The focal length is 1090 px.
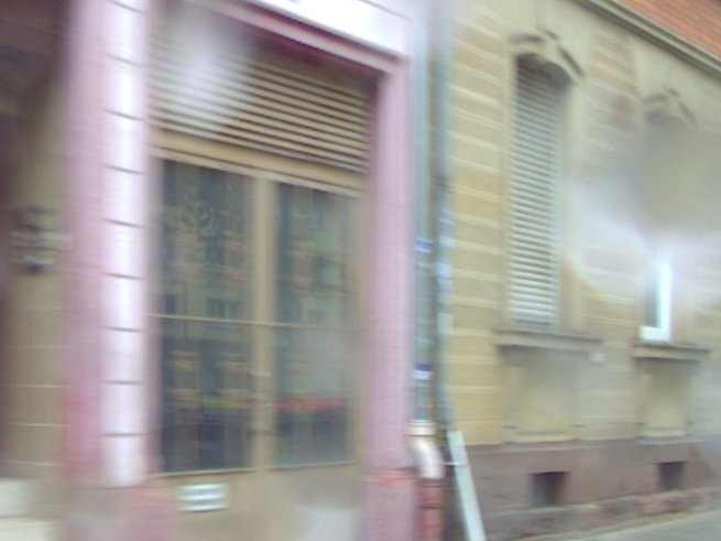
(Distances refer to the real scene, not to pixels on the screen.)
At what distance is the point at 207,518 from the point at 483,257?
134 inches

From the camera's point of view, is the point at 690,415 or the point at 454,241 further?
the point at 690,415

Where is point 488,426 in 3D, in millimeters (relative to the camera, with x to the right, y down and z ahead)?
(939, 1167, 8849)

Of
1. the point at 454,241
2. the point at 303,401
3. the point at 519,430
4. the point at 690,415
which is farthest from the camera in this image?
the point at 690,415

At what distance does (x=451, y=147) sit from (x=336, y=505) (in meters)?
2.62

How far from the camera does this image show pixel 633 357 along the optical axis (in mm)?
11023

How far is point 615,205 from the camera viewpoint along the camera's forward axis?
429 inches

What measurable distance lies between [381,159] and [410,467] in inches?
81.9

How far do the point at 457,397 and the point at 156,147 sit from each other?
329cm

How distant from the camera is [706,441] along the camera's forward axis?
482 inches

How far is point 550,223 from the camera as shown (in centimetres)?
1022

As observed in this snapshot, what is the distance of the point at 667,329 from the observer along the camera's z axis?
12.3 meters

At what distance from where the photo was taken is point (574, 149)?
10.4 meters

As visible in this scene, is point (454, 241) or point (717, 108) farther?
point (717, 108)

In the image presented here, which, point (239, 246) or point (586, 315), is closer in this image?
point (239, 246)

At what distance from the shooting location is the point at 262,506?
689cm

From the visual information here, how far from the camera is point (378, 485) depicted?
25.4 feet

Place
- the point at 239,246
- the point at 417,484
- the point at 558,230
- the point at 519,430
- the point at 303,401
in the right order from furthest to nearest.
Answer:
1. the point at 558,230
2. the point at 519,430
3. the point at 417,484
4. the point at 303,401
5. the point at 239,246

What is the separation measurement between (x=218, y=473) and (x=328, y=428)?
4.13ft

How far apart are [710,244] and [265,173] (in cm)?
694

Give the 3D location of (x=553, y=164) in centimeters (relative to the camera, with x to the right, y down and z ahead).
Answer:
(157, -85, 1029)

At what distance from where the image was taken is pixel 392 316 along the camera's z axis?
7.92 m

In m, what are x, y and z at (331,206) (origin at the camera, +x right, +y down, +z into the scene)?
(-0.23, -0.45, 8.30)
